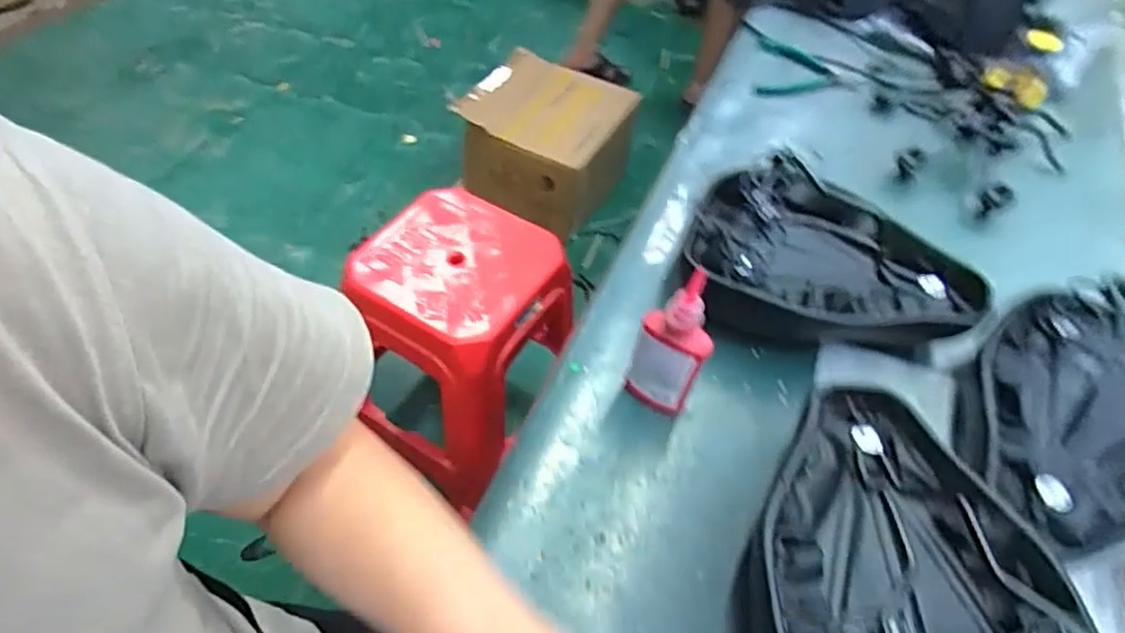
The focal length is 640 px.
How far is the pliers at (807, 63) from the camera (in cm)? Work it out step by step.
Edges: (758, 37), (850, 86)
Actual size parallel to the image plane ≈ 14.9 cm
Size in the image = √((850 − 758)² + (86 − 37)²) = 104 px
Depth = focal length × actual size ÷ size in the image = 640 × 14.9 ÷ 104 = 91.7 cm
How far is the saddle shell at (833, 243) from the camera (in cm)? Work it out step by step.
Edges: (719, 178), (962, 333)
Actual size parallel to the image plane ≈ 27.0 cm
Size in the image = √((962 − 719)² + (333 − 178)²) = 288 px
Depth = focal length × actual size ÷ size in the image = 640 × 27.0 ÷ 288 = 60.0 cm
